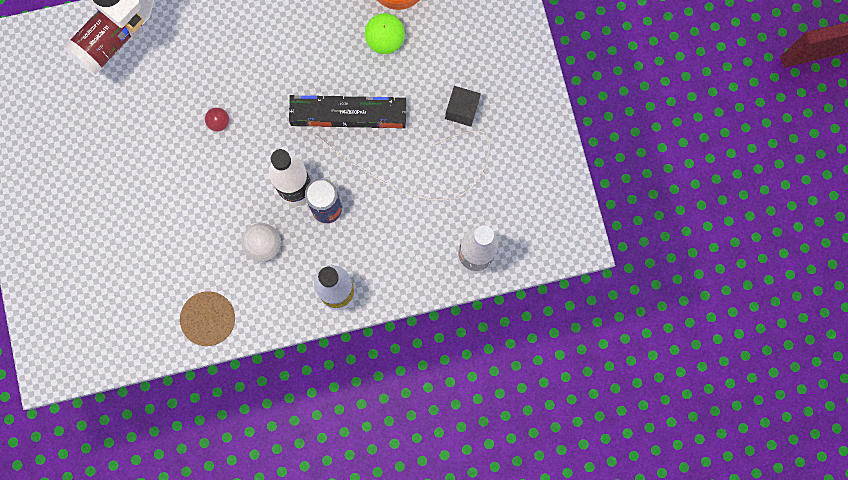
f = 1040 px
<question>Need depth of the ball at x=261, y=242 from the camera. [m]</question>
<answer>1.75 m</answer>
<question>Compare the depth of the coaster at x=207, y=318 and pixel x=379, y=380. Which is farther?</question>
<answer>pixel x=379, y=380</answer>
<question>Give me the range from the camera to pixel x=667, y=194. [m]</question>
<answer>2.81 m</answer>
